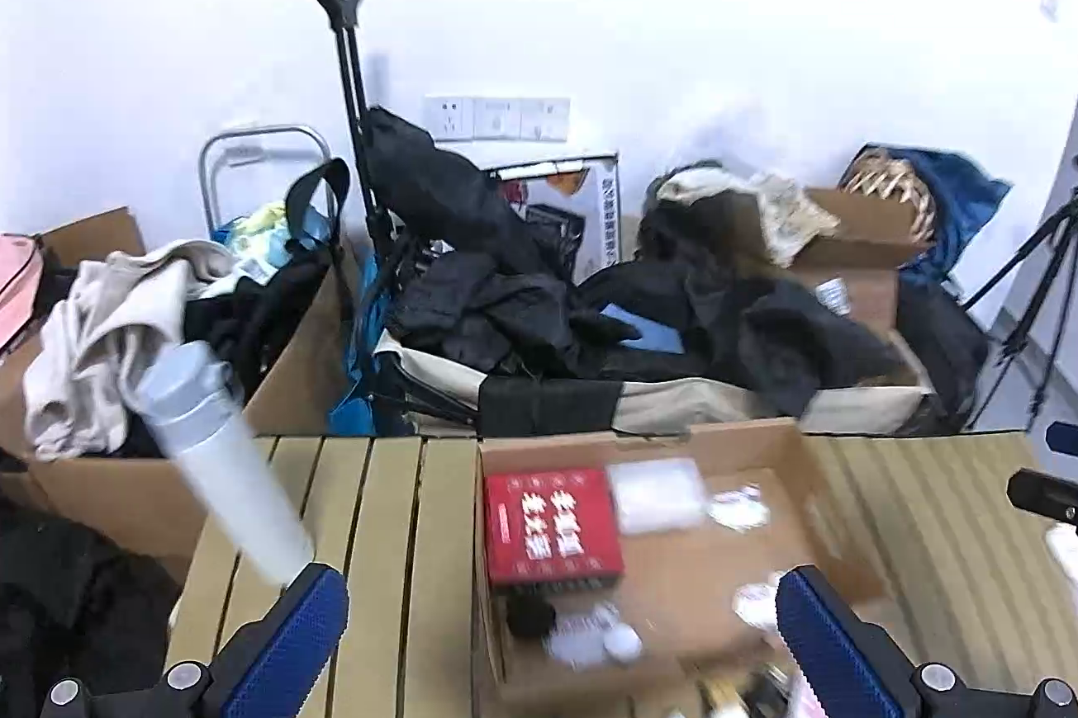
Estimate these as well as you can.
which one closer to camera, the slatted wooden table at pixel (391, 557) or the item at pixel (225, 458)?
the item at pixel (225, 458)
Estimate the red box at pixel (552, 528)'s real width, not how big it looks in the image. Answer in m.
approx. 0.107 m
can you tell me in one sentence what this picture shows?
a robot gripper's two blue-padded fingers reach over a slatted table with a pale bottle-like container and an open cardboard box of small items on it, with boxes and bags full of clothes and dark fabric piled against a white wall behind.
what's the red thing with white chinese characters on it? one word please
box
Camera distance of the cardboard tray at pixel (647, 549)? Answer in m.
approx. 0.429 m
